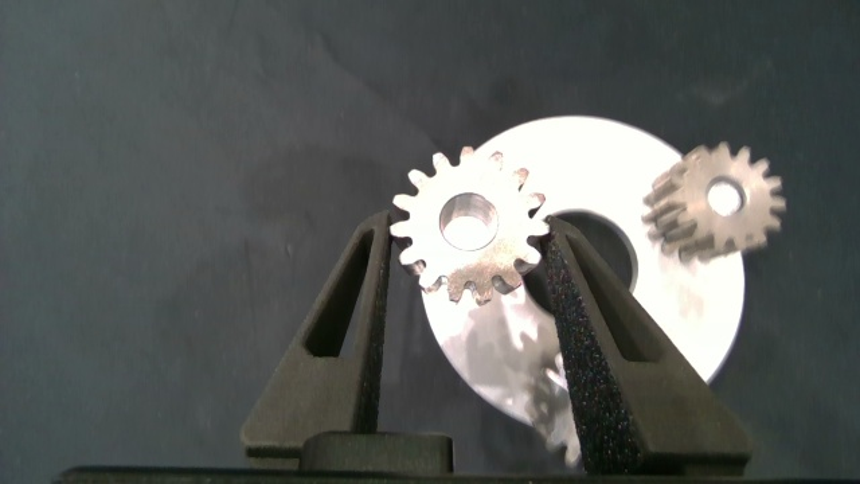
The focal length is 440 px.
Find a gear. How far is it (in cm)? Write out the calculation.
Pixel: (466, 215)
Edges: (452, 300), (482, 161)
Apparent span = sqrt((482 - 452)^2 + (300 - 161)^2) = 142 px
True span: about 3.7 cm
Distance = focal length * true span / apparent span = 440 * 3.7 / 142 = 11.5 cm
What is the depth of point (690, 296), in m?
0.184
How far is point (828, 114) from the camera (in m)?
0.202
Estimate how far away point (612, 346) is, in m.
0.079
